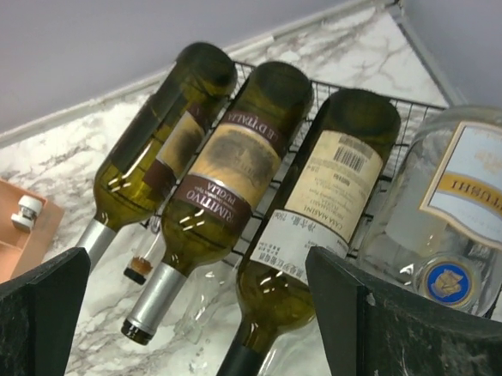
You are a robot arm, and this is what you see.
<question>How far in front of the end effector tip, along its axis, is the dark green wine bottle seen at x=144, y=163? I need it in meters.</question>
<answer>0.184</answer>
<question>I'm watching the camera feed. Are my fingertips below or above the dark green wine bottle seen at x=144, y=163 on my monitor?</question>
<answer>below</answer>
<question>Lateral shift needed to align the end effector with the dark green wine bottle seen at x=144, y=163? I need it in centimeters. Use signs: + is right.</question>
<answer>-5.9</answer>
